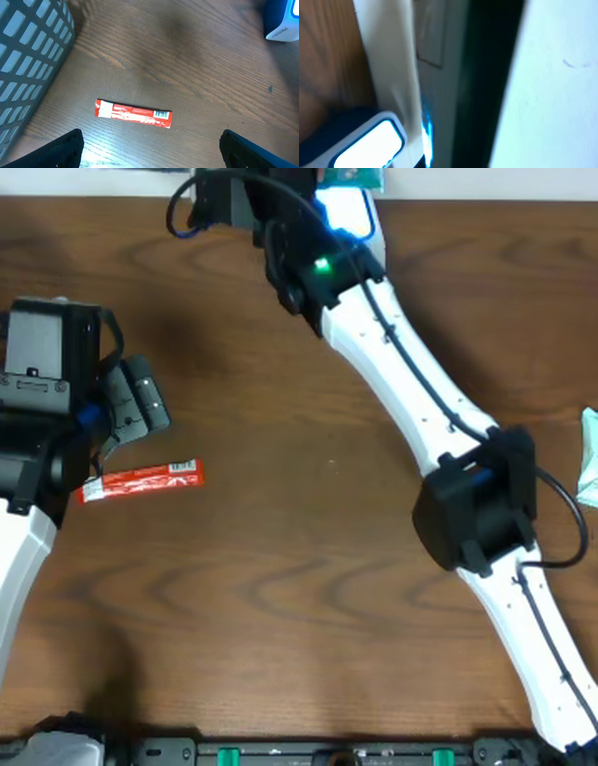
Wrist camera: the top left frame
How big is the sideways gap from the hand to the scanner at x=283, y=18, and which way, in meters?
Right by 0.282 m.

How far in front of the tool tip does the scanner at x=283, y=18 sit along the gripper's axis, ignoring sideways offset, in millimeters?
280 mm.

